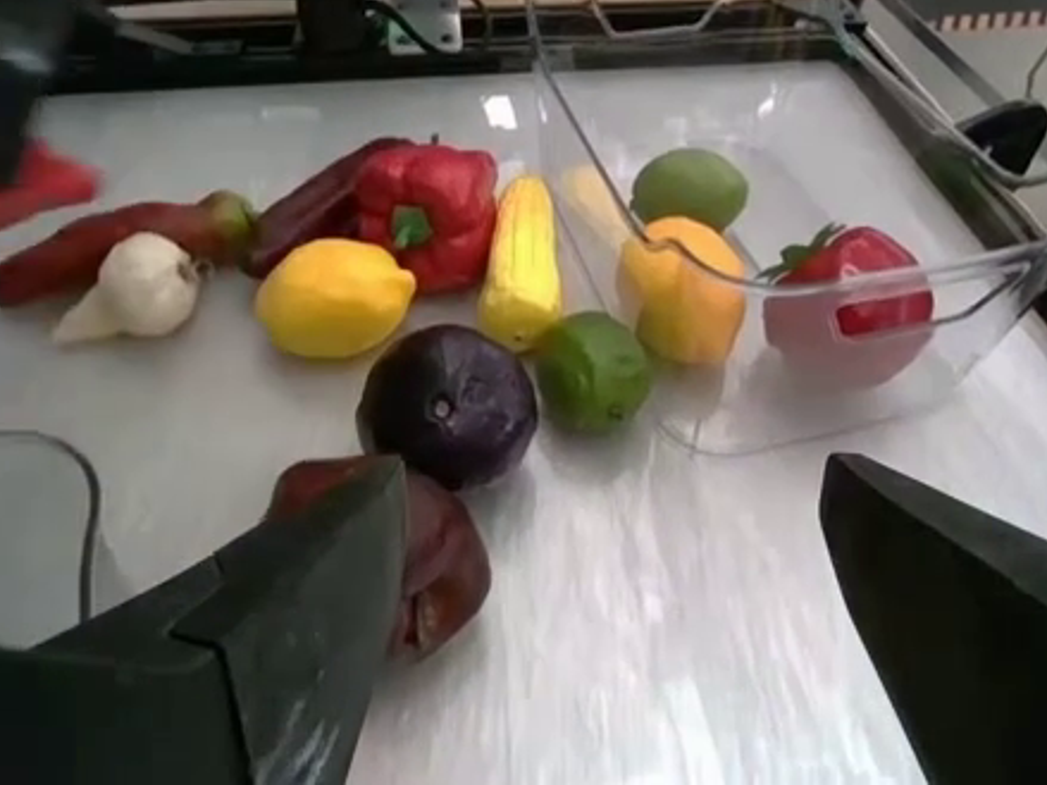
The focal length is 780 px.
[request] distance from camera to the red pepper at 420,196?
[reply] 0.380 m
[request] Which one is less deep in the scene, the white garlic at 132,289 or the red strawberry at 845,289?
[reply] The red strawberry
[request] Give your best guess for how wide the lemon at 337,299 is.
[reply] 0.069 m
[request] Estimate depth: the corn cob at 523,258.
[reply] 0.364 m
